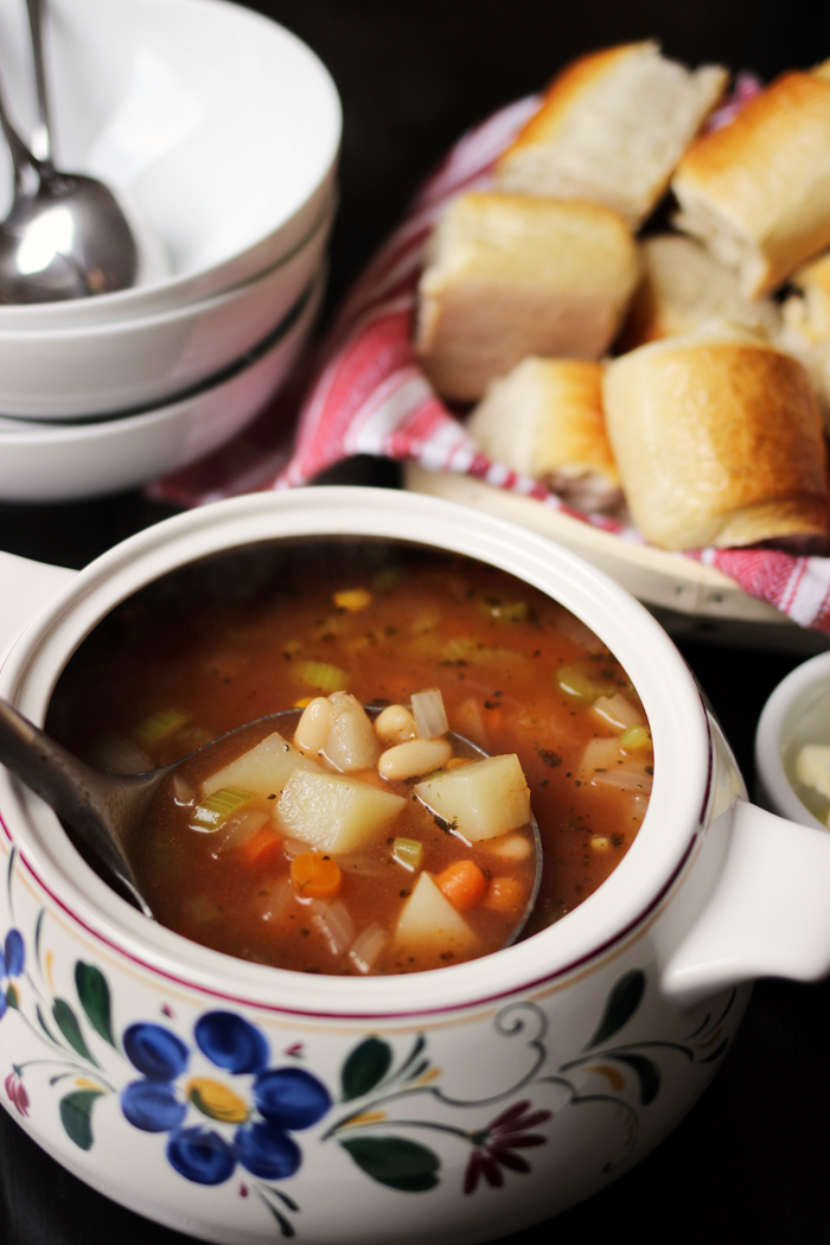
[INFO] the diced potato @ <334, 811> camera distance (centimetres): 38
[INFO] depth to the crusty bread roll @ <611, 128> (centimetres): 62
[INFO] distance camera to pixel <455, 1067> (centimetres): 33
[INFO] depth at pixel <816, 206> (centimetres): 58
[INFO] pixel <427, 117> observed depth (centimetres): 75
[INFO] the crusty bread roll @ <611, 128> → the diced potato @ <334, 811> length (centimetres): 34
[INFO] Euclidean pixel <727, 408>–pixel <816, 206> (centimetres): 10
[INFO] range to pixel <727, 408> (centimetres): 53
